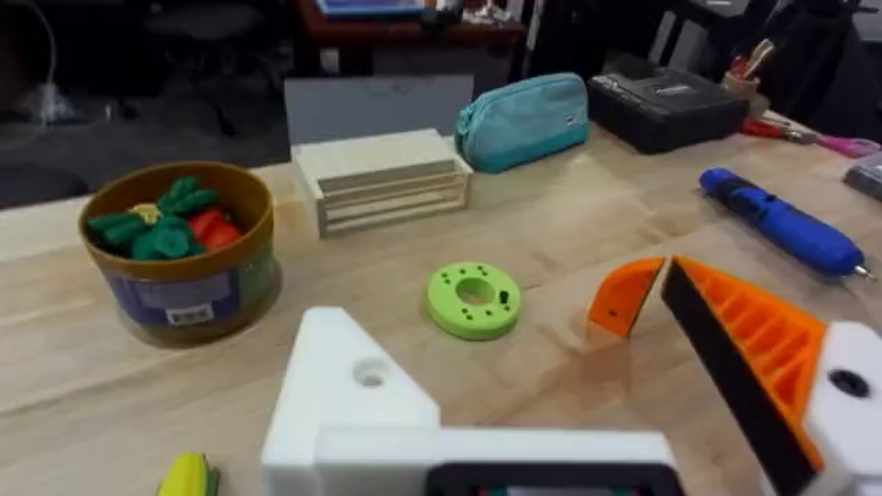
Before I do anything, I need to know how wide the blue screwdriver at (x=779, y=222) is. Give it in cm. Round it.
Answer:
5 cm
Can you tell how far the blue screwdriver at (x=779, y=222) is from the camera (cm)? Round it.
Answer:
59 cm
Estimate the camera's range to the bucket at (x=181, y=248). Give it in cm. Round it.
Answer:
37 cm
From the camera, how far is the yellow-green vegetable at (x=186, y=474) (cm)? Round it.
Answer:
31 cm
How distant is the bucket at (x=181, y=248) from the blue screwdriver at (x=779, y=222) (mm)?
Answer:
636 mm
